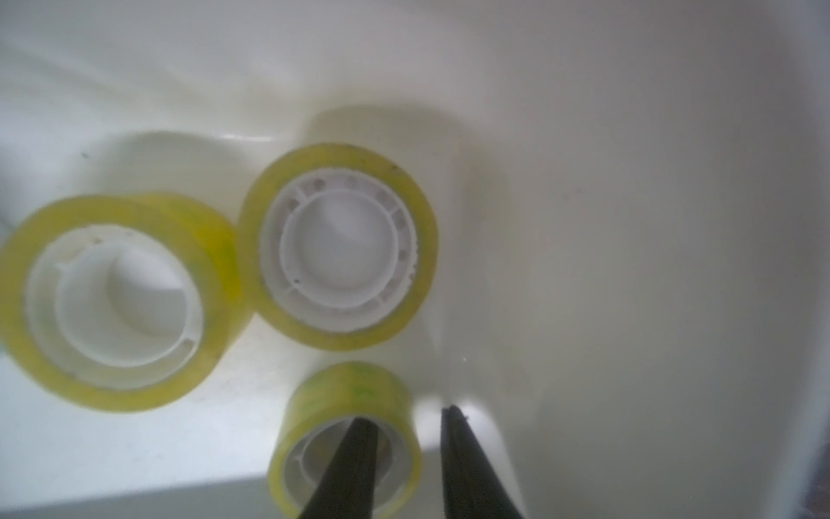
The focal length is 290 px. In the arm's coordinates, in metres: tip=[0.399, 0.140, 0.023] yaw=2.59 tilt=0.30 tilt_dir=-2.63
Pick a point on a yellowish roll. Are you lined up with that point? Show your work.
Yellowish roll: pixel (346, 404)
Spot straight below the gripper: (409, 421)
Gap right in the image: about -0.019 m
Gap up in the image: about 0.016 m
Image right, in the arm's axes = (cos(yaw), sin(yaw)) = (cos(2.59), sin(2.59)) = (-0.852, 0.524)
Image up, in the arm's axes = (-sin(yaw), cos(yaw)) = (-0.524, -0.852)
Move = gap right * image right + gap up * image up = -0.019 * (-0.852, 0.524) + 0.016 * (-0.524, -0.852) = (0.008, -0.024) m
Goal = tip + move = (0.399, 0.140) + (0.008, -0.024) = (0.407, 0.116) m
Distance to move = sqrt(0.008^2 + (-0.024)^2) = 0.025 m
Lined up (within 0.02 m)? 0.025 >= 0.02, so no
